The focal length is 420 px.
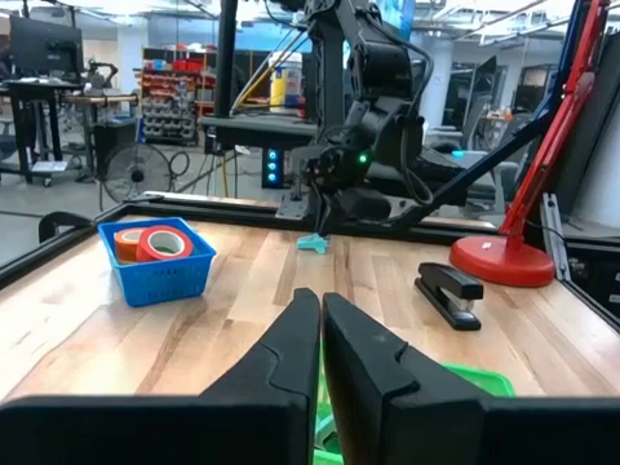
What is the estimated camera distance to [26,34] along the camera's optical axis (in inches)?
109.68

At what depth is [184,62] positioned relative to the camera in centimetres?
367.3

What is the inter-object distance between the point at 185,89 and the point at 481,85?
8.670 ft

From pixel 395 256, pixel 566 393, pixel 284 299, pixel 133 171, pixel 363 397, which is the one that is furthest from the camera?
pixel 133 171

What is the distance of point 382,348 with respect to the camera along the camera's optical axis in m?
0.074

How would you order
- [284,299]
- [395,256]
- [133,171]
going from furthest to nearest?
[133,171]
[395,256]
[284,299]

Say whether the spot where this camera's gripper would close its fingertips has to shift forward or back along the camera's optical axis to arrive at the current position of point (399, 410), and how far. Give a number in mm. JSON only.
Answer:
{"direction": "back", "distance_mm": 54}

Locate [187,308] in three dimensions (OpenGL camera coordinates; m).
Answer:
(-0.130, -0.080, -0.436)

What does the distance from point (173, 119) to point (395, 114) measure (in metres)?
3.590

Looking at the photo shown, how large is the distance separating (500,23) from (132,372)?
175.98 inches

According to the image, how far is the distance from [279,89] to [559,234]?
1.030 m

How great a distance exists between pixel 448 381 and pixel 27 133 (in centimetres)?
392.3

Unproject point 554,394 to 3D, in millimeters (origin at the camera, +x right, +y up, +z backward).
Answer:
(209, -139, -368)

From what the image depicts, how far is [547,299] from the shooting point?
1.783 feet

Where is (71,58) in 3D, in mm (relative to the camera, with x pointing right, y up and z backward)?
(-1819, 1326, -3061)

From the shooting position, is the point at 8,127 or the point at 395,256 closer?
the point at 395,256

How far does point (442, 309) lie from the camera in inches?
19.18

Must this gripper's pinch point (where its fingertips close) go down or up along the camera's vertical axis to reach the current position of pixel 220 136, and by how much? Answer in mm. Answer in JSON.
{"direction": "up", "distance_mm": 251}

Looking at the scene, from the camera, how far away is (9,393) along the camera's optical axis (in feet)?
1.010

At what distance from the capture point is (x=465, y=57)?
4.017 m

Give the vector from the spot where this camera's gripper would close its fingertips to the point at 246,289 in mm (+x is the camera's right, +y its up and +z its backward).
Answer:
(-78, -47, -374)

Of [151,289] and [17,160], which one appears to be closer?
[151,289]

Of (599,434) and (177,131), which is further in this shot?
(177,131)

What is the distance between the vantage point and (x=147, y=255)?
1.478 ft

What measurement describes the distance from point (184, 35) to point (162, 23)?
0.759 feet

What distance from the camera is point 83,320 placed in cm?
39.8

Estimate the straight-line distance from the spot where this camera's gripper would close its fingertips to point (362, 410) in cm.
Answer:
4.1
